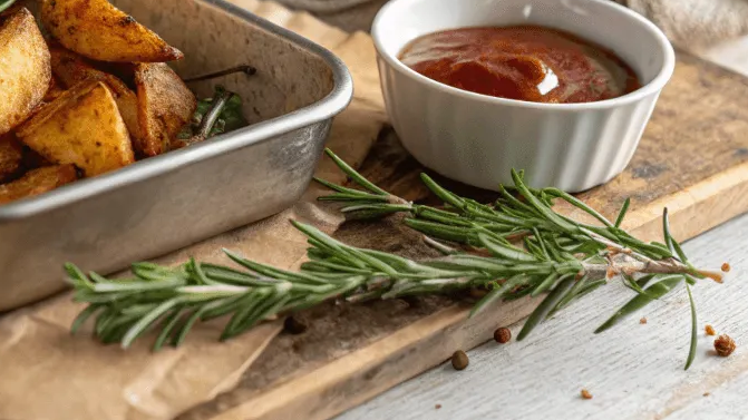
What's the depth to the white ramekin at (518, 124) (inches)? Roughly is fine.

26

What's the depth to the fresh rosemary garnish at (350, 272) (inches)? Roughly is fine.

25

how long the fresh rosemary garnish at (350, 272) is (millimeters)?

174

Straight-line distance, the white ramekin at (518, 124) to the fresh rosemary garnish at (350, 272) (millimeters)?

82

